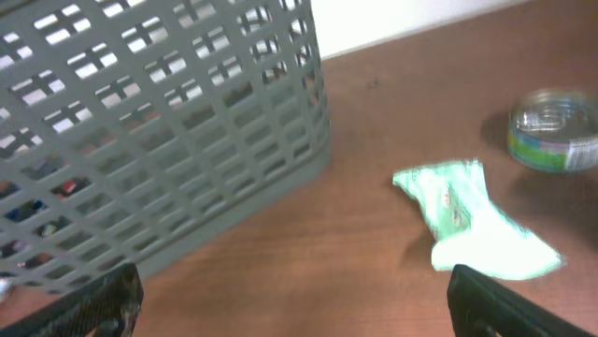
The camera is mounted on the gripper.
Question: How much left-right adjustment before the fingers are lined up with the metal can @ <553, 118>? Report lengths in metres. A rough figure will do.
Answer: Right 0.23 metres.

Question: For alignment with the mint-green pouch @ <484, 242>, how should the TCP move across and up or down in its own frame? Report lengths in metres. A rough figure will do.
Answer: Right 0.13 metres / down 0.06 metres.

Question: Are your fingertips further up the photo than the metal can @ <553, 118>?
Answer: No.

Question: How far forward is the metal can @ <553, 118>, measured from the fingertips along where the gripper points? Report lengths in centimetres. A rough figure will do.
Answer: 20 centimetres.

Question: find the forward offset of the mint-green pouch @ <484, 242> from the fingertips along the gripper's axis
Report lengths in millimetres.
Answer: 93 millimetres.

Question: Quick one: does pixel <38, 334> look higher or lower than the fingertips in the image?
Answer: Lower.

